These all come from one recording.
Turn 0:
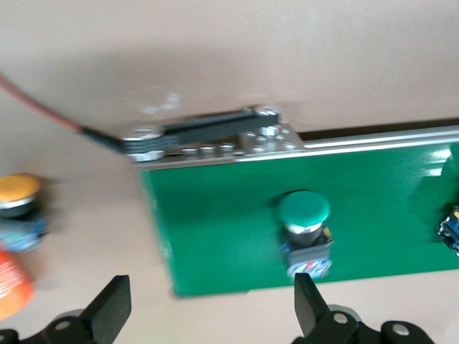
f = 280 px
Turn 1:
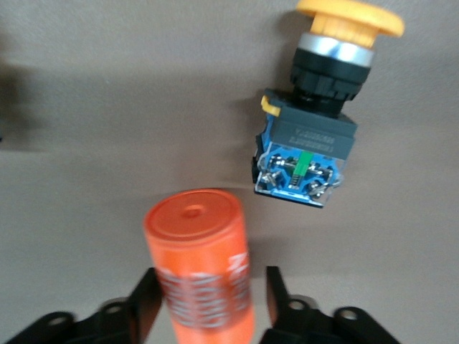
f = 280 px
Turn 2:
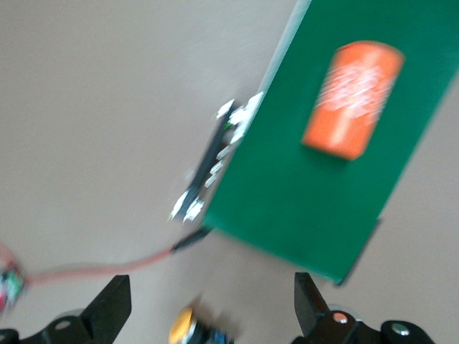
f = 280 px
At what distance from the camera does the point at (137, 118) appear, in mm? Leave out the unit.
318
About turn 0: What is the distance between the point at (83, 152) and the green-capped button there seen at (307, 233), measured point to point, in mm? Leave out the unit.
228
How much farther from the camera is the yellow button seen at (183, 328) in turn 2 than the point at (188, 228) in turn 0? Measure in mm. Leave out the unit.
76
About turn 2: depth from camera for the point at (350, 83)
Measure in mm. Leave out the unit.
223
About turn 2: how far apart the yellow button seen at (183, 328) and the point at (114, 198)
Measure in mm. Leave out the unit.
173
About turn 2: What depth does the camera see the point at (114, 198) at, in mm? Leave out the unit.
331
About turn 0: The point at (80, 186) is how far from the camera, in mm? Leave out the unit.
295
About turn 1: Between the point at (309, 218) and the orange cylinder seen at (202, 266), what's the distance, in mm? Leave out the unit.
75
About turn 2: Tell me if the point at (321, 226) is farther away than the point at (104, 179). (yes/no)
no
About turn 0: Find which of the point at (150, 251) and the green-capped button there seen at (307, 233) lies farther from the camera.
point at (150, 251)
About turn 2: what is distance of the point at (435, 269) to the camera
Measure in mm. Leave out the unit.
334
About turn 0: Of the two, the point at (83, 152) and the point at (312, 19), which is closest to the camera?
point at (312, 19)
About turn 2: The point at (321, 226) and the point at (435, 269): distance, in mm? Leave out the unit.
192
